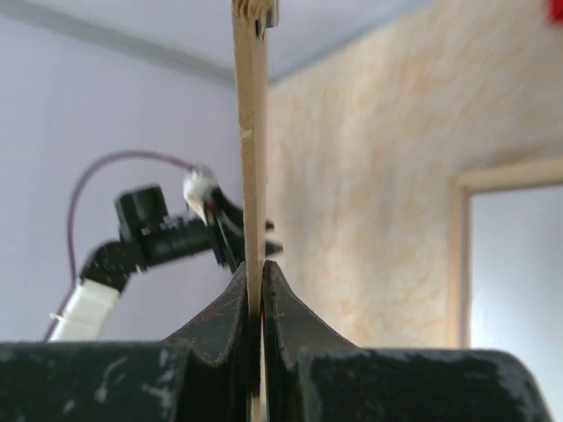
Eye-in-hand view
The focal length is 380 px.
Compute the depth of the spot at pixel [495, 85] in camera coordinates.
0.462 metres
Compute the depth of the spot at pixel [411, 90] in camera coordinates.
0.563 metres
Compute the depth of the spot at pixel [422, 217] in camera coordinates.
0.522 metres
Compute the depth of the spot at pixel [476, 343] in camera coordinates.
0.442 metres
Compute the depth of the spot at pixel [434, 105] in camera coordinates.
0.528 metres
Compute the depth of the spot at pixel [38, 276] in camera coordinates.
0.701 metres
